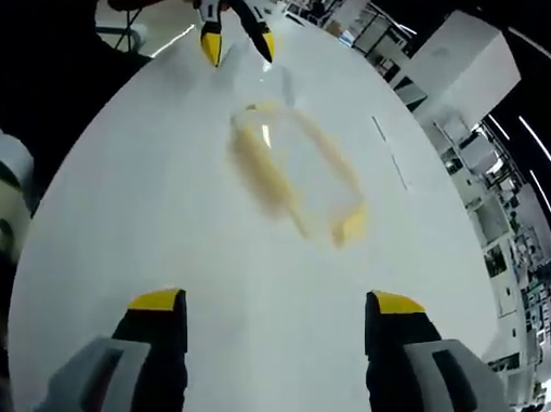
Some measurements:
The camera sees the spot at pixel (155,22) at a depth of 176.3 cm.
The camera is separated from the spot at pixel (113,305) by 12.7 cm.
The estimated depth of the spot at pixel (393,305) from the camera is 8.9 cm.
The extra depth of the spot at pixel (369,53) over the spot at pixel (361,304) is 455.6 cm.
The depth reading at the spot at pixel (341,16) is 441.9 cm.
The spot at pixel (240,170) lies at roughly 25.7 cm from the camera.
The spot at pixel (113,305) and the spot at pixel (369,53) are 681.7 cm apart.
